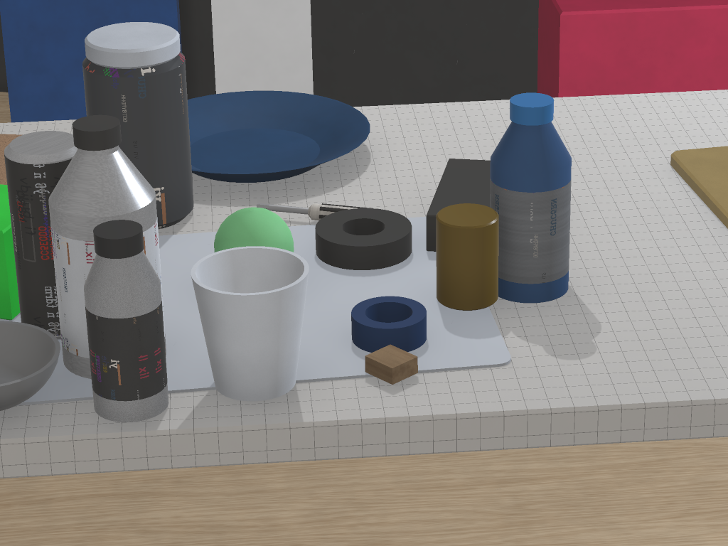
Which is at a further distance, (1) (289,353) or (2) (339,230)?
(2) (339,230)

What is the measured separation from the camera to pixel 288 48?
155.29 inches

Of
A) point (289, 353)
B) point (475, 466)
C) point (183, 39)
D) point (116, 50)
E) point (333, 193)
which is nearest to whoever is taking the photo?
point (289, 353)

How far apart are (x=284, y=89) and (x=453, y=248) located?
8.676 ft

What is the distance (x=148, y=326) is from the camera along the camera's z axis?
4.030 feet

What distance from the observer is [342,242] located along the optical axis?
4.751ft

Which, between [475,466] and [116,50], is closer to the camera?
[116,50]

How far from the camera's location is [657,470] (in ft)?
9.744

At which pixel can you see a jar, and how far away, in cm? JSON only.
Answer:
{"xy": [145, 106], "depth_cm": 148.2}

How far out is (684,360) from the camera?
131.5cm

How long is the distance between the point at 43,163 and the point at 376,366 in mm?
253

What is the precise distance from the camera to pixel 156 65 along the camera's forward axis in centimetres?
147.9

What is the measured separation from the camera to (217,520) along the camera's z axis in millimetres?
2865

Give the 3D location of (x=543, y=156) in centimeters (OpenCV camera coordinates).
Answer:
(12.2, -7.9, 135.9)

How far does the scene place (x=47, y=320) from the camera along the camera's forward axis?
1.347m

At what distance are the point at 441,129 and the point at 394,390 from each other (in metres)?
0.479

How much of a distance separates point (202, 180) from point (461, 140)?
0.228 meters

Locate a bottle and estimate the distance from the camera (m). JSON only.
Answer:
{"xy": [125, 326], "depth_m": 1.221}

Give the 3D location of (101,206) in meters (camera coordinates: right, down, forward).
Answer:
(-0.165, -0.042, 1.254)
